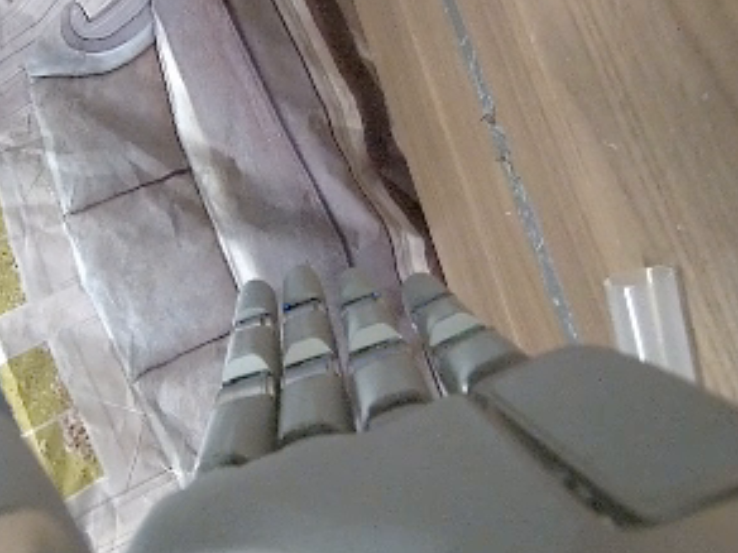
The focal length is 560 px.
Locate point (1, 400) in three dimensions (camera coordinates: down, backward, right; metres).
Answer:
(0.119, -0.517, -0.383)

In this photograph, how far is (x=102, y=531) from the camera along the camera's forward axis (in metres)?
0.540

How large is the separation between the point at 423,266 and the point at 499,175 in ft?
0.895

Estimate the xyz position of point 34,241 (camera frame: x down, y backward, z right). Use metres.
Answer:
(-0.036, -0.538, -0.353)

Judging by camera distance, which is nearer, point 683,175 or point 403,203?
point 683,175

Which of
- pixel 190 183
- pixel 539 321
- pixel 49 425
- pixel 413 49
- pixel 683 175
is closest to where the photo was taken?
pixel 683 175

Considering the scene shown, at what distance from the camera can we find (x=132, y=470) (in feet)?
1.804

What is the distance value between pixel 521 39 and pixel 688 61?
0.110 meters

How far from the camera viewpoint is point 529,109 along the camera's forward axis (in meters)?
0.306

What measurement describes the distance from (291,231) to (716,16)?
0.451 metres

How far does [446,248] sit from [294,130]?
0.195 m

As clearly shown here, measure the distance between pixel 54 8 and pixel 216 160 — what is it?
0.276 m

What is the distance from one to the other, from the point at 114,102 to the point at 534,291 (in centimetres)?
50.7

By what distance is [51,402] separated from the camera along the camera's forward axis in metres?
0.522

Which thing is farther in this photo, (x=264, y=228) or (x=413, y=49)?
(x=264, y=228)

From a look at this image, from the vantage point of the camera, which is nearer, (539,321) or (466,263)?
(539,321)

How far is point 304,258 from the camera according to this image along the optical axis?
23.26 inches

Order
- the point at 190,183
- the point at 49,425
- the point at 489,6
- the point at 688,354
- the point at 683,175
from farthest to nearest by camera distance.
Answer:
the point at 190,183, the point at 49,425, the point at 489,6, the point at 688,354, the point at 683,175

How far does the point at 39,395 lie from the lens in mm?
519

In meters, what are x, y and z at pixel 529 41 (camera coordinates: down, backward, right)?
(-0.098, -0.286, 0.069)

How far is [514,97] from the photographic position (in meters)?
0.318

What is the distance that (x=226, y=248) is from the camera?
0.573 metres

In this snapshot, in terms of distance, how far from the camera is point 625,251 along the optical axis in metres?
0.259
